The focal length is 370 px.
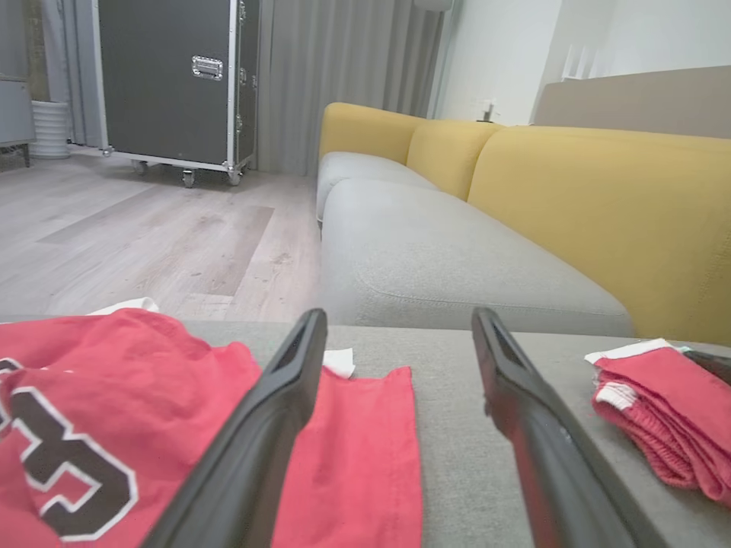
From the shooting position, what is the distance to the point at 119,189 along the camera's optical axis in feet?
6.99

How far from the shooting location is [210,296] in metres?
1.17

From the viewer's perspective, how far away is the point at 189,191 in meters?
2.32

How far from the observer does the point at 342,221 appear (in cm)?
98.2

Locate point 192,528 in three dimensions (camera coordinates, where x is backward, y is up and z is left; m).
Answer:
(-0.053, -0.036, 0.025)

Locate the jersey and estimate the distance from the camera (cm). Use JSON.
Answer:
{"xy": [138, 381], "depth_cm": 20.8}

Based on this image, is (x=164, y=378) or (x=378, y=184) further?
(x=378, y=184)

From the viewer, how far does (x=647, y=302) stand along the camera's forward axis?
26.99 inches

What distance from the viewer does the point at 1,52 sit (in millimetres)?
2316

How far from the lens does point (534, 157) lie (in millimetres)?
1149

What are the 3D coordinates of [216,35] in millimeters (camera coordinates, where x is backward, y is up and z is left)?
(-2100, 1287, 797)

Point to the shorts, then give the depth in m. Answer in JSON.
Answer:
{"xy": [702, 425], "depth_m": 0.217}

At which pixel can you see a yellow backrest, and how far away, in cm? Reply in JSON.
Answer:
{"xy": [633, 214], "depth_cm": 74.9}

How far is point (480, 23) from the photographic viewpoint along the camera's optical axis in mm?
2401

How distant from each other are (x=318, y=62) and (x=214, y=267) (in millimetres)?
2497

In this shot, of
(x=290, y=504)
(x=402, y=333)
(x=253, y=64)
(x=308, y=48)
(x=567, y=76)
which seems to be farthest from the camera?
(x=308, y=48)

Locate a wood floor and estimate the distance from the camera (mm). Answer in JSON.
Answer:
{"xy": [99, 236], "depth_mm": 1473}

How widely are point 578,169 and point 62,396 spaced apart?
1.09 metres

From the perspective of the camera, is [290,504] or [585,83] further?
[585,83]

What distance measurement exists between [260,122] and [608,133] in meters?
2.93

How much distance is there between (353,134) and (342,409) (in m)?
2.59
